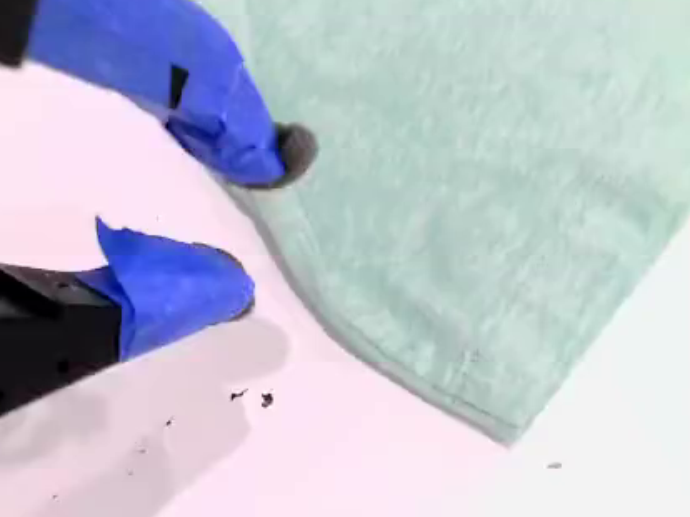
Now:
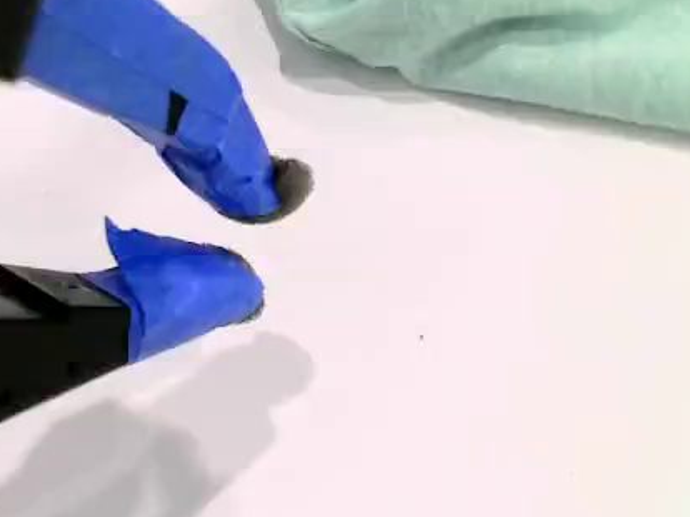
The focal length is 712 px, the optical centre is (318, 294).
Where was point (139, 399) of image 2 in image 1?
out of view
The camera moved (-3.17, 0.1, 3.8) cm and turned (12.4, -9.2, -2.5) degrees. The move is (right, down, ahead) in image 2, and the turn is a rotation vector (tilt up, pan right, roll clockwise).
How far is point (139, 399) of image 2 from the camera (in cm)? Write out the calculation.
In image 1: out of view, so can't triangulate
Depth by eye: about 16.8 cm
